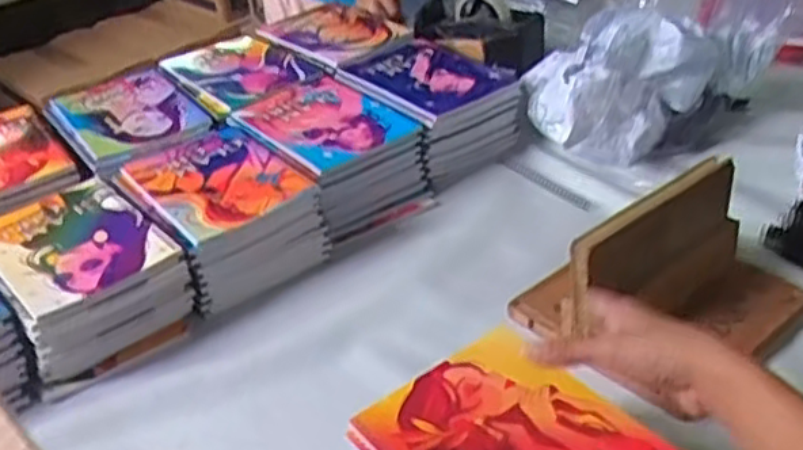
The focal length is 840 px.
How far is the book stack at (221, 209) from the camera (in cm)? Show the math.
Endpoints: (113, 179), (327, 256)
True size ~ 25.7 cm
Size in pixels = sqrt((327 - 113)**2 + (256 - 179)**2) = 227 px
Distance = focal length * true size / size in pixels = 840 * 25.7 / 227 = 95.1 cm
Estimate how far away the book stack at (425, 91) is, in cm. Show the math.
Endpoints: (401, 44), (498, 157)
True size ~ 20.2 cm
Size in pixels = sqrt((498 - 401)**2 + (157 - 44)**2) = 149 px
Distance = focal length * true size / size in pixels = 840 * 20.2 / 149 = 113.9 cm
